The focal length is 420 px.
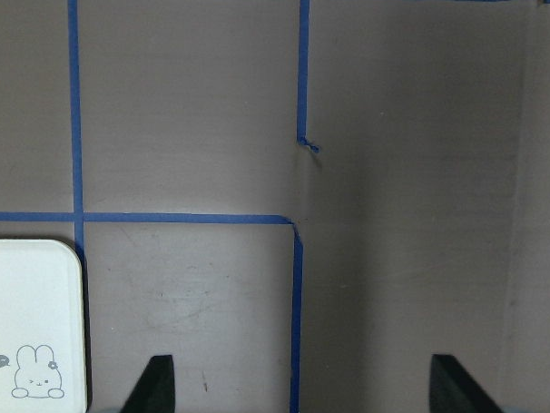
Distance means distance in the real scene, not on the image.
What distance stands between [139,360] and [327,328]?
21.5cm

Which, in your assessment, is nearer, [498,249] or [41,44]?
[41,44]

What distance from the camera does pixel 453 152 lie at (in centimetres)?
45.6

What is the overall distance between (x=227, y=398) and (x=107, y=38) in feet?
1.354

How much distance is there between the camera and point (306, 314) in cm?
47.0

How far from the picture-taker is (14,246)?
453 mm

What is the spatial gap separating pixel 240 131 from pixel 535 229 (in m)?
0.346

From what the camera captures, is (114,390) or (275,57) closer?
(275,57)

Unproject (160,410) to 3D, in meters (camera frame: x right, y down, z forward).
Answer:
(-0.035, 0.062, 0.126)

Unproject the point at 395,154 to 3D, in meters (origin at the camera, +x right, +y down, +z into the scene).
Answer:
(0.130, -0.056, 0.454)

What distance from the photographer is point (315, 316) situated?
471 mm

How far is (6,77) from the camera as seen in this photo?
1.432 ft

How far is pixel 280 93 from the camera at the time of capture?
0.444m

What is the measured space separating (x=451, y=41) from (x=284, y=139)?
20.4 centimetres

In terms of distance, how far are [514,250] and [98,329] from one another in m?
0.474

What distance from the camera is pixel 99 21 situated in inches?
17.03

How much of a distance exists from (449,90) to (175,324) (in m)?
0.393

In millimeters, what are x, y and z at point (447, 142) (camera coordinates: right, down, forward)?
(187, -70, 455)

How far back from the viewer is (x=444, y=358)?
13.9 cm

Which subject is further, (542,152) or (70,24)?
(542,152)

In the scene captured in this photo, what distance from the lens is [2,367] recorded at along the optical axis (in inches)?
18.41
